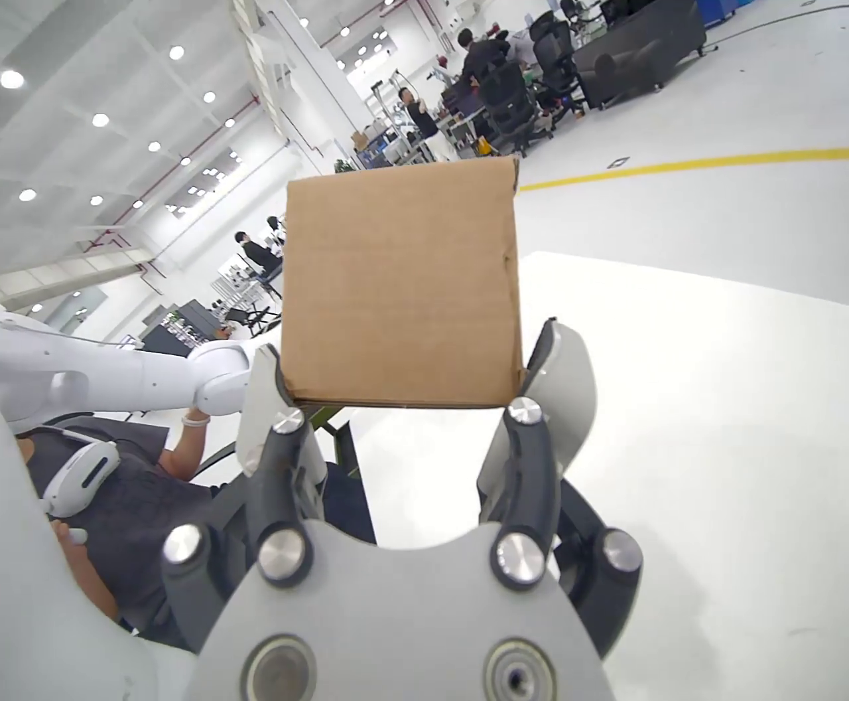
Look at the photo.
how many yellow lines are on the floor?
just one

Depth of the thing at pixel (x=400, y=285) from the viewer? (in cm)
10.3

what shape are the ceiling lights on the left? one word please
round

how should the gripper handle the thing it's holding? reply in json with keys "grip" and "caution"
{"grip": "hold it by two opposite sides with light, even pressure", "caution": "don't squeeze too hard, cardboard can crush or dent"}

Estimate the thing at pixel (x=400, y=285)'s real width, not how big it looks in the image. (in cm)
7.9

